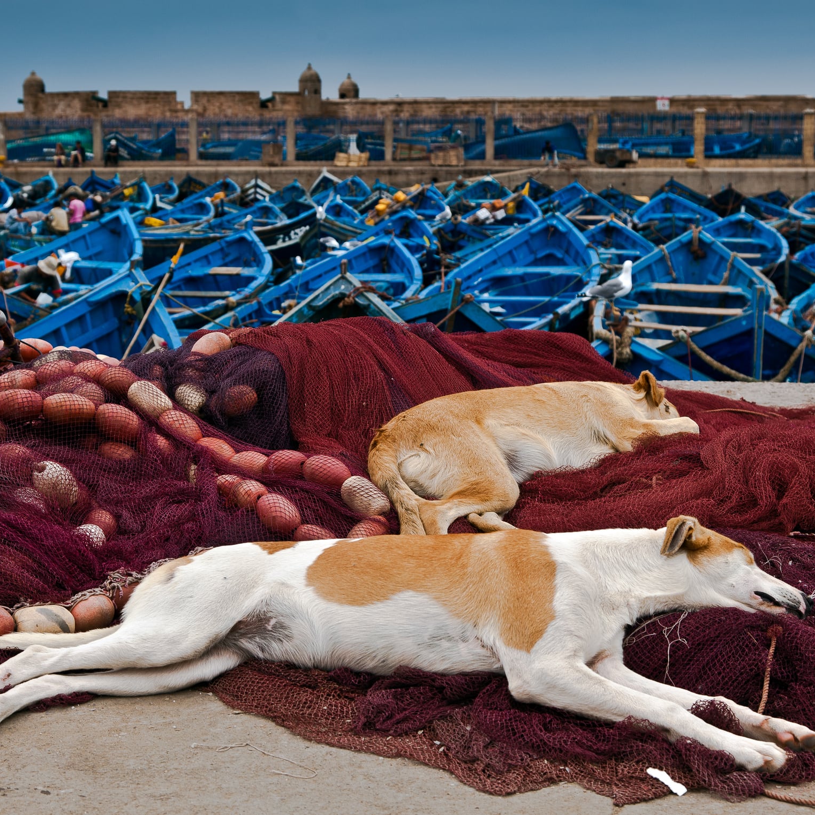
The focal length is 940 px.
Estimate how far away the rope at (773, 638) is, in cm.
335.4
